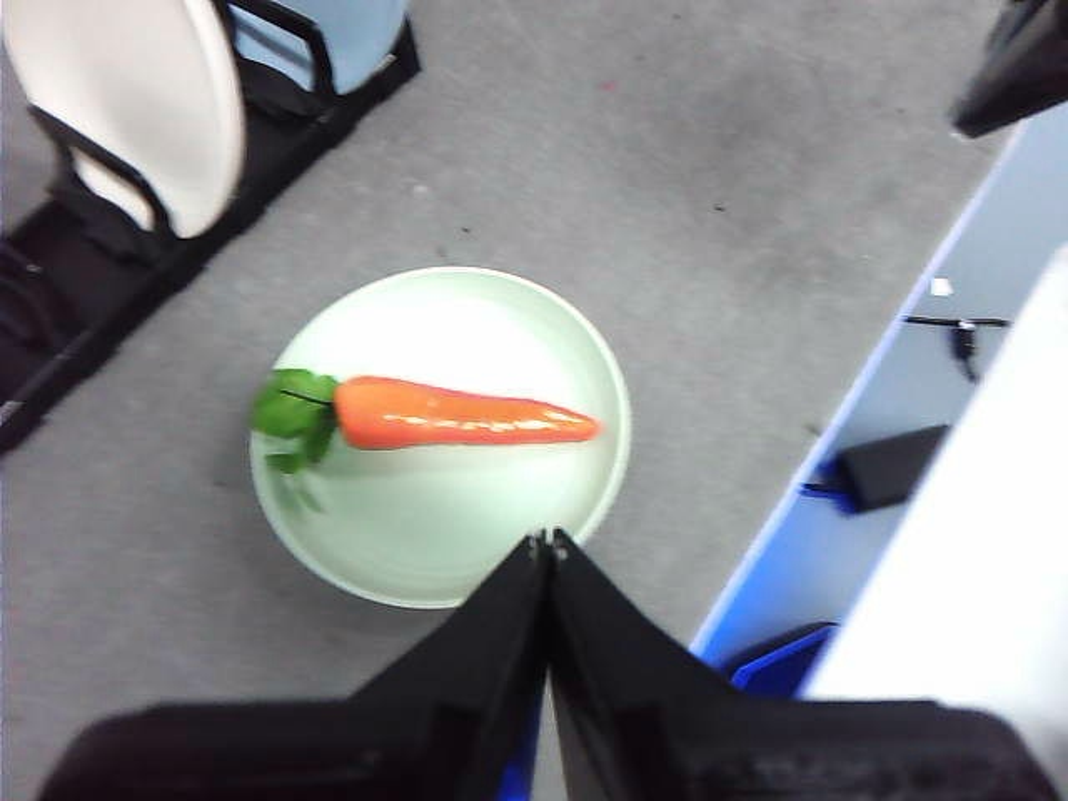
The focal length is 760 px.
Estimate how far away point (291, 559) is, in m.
0.42
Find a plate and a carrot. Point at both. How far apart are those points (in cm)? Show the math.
Plate: pixel (406, 526), depth ~ 40.6 cm
Carrot: pixel (384, 413), depth ~ 39.3 cm
Difference in the image plane ~ 6.2 cm
Depth difference = 40.6 - 39.3 = 1.3 cm
Total distance = sqrt(difference in the image plane**2 + depth difference**2) = sqrt(6.2**2 + 1.3**2) = 6.3 cm
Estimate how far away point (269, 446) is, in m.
0.40
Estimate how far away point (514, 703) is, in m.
0.09
